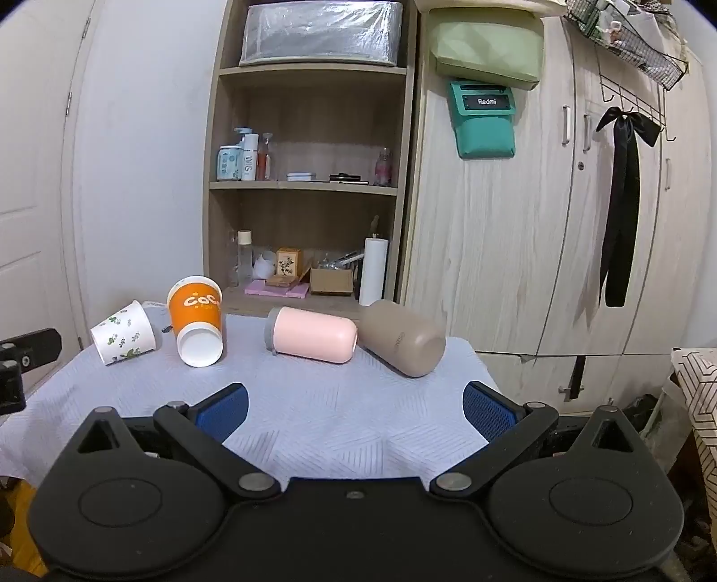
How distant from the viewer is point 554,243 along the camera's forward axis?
0.69 m

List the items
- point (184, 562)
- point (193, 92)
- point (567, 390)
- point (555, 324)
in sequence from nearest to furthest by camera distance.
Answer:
point (184, 562) → point (555, 324) → point (567, 390) → point (193, 92)

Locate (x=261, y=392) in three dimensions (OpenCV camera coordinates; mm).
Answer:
(-103, 94, 362)

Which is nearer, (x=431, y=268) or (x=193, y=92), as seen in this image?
(x=431, y=268)

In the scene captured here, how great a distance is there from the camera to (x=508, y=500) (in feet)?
0.16

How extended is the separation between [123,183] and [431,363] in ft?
4.41

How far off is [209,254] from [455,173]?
627 mm

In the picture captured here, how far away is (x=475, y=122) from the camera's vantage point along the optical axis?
577 millimetres

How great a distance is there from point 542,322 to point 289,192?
827 millimetres

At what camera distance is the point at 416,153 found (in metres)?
0.65

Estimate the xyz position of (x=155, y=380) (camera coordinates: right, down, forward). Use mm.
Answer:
(-239, 85, 347)

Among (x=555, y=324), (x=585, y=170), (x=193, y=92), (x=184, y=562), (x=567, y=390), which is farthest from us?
(x=193, y=92)

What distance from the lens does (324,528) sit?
0.151 feet

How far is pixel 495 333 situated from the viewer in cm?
77.7

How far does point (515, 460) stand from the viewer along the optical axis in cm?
6.2

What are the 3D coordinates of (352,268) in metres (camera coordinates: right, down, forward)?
(-0.001, -0.120, 0.969)

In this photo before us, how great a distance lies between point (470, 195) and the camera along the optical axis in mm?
665

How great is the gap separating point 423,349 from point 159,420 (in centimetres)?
35.3

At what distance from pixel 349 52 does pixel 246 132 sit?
34.8 centimetres

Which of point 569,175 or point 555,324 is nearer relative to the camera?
point 569,175

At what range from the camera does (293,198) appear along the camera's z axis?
1.00 meters

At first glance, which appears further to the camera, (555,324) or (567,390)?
(567,390)

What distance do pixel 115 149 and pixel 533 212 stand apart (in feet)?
4.89
